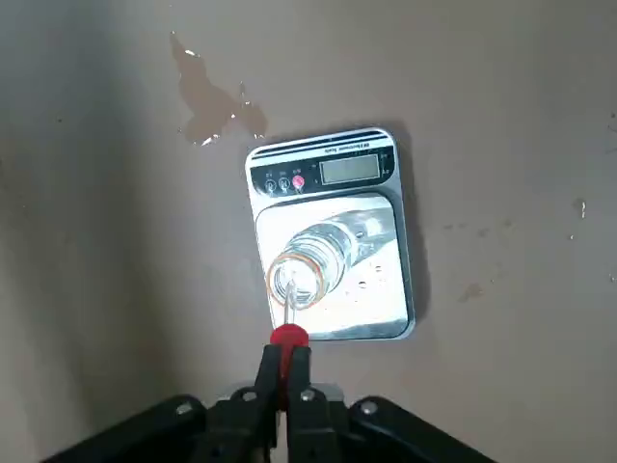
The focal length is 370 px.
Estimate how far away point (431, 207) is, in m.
0.354
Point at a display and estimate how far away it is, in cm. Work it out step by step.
Position in the image: (349, 171)
Opposite edges: (322, 173), (378, 165)
Apparent size = √((378 - 322)² + (173 - 165)²) = 57 px
Actual size ≈ 5.2 cm
Distance = focal length · actual size / apparent size = 370 · 5.2 / 57 = 33.8 cm
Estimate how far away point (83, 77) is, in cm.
42.5
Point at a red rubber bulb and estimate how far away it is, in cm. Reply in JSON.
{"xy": [290, 336], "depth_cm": 16.1}
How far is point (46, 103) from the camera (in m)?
0.445
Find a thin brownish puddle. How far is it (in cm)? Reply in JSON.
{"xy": [213, 101], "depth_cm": 38.9}
